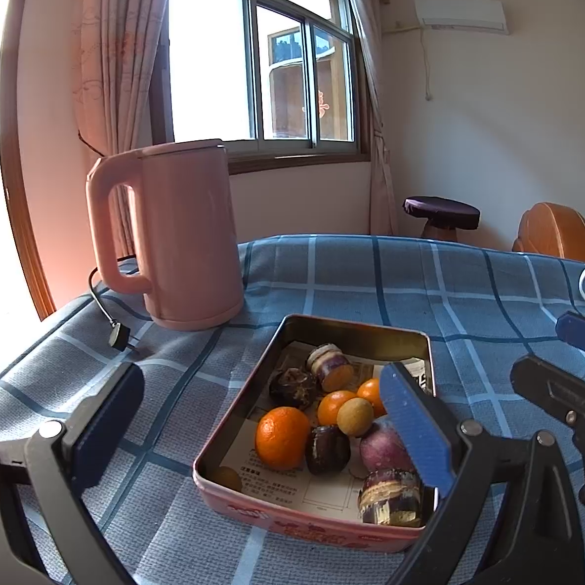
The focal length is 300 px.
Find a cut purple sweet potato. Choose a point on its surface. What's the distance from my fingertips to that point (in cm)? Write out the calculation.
Where the fingertips would meet: pixel (259, 359), depth ≈ 13.1 cm
Cut purple sweet potato: pixel (330, 364), depth ≈ 25.5 cm
Ahead = object depth - fingertip depth = 25.5 - 13.1 = 12.4 cm
Right of the fingertips ≈ 6.2 cm
Down from the fingertips ≈ 3.9 cm
Distance = √(ahead² + right² + down²) = √(12.4² + 6.2² + 3.9²) = 14.4 cm
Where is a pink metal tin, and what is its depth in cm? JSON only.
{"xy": [347, 332], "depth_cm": 29.7}
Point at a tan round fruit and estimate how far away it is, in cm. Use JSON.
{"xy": [354, 415], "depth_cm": 18.1}
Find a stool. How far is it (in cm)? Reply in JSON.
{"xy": [441, 209], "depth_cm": 175.4}
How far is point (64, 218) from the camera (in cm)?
83.1
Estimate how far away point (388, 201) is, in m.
2.279
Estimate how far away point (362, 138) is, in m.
2.107
